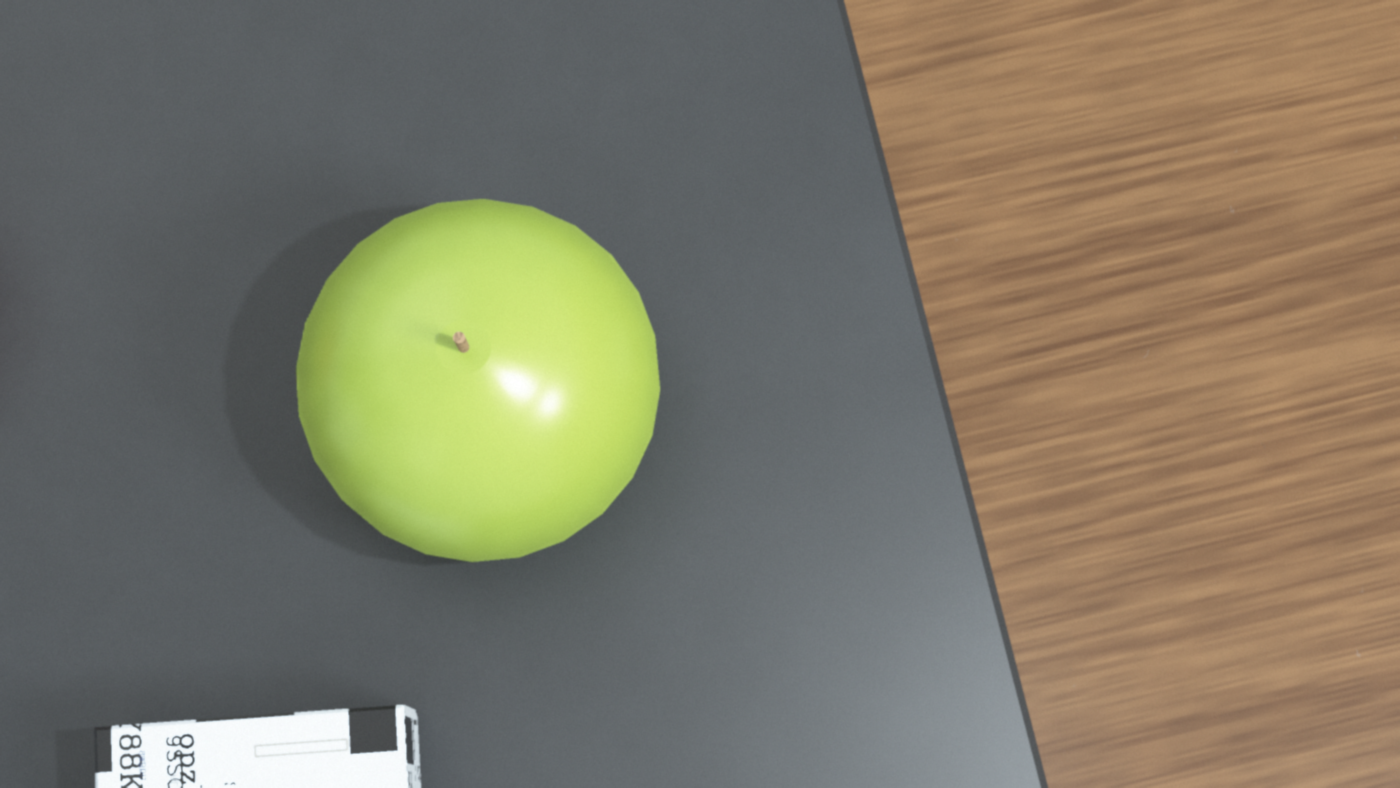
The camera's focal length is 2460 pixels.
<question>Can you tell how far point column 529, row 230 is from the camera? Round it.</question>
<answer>0.53 metres</answer>
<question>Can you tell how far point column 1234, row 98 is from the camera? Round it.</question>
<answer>1.46 metres</answer>
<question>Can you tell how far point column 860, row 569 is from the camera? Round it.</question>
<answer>0.58 metres</answer>
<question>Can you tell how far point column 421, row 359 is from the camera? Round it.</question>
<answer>0.52 metres</answer>
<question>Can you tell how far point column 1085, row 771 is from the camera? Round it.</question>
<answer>1.39 metres</answer>
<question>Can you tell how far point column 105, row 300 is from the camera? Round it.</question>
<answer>0.59 metres</answer>
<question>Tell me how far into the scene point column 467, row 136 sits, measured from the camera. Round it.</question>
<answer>0.60 metres</answer>
